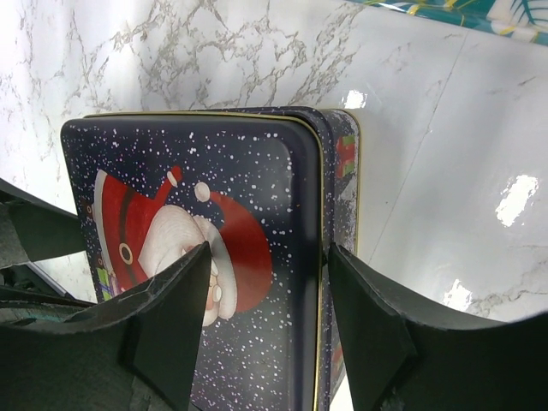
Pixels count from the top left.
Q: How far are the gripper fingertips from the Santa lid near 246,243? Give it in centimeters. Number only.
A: 1.5
